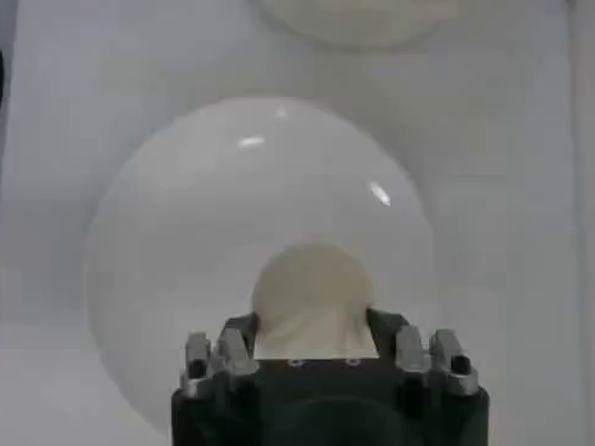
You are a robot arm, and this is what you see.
Which is farther away in this picture, the surface at x=115, y=68 or the surface at x=289, y=275? Answer in a sentence.
Answer:
Of the pair the surface at x=115, y=68 and the surface at x=289, y=275, the one farther out is the surface at x=115, y=68.
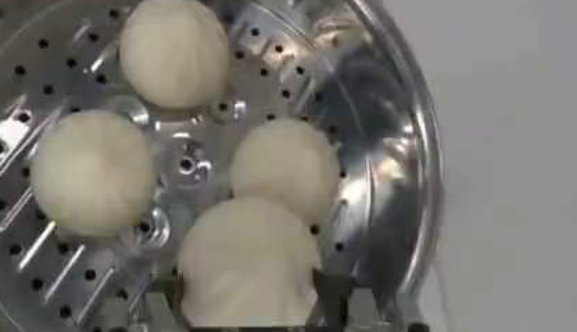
Which is farther away in this picture, the surface at x=268, y=271 or the surface at x=21, y=103? Answer in a sentence.
Answer:
Of the pair the surface at x=268, y=271 and the surface at x=21, y=103, the one farther out is the surface at x=21, y=103.
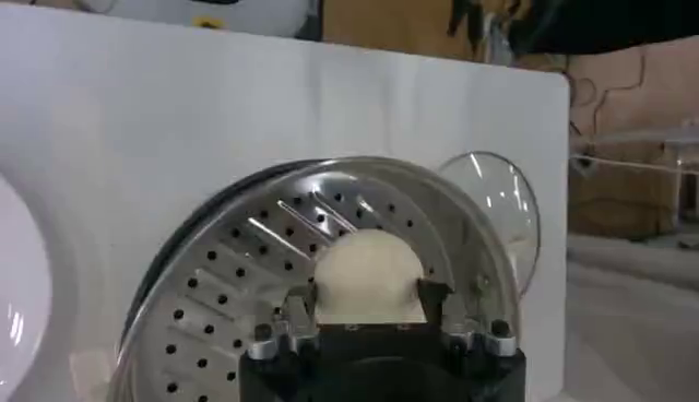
Which is farther away in this picture, the surface at x=653, y=283 or the surface at x=427, y=220? Answer in a sentence.
Answer:
Of the pair the surface at x=653, y=283 and the surface at x=427, y=220, the one farther out is the surface at x=653, y=283.
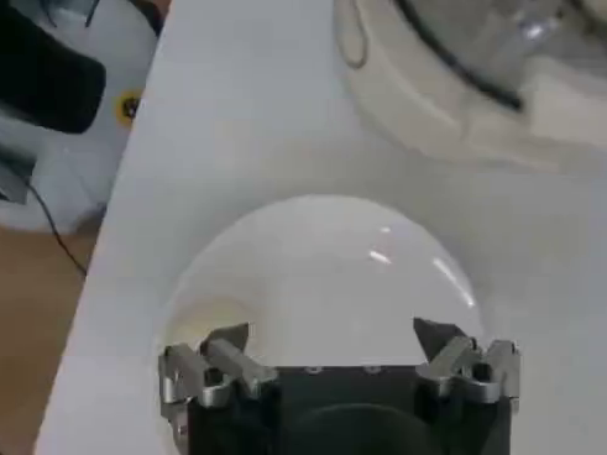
Which is farther away in this picture, the surface at x=336, y=304 or the surface at x=245, y=423? Answer in a sentence.
Answer:
Of the pair the surface at x=336, y=304 and the surface at x=245, y=423, the one farther out is the surface at x=336, y=304.
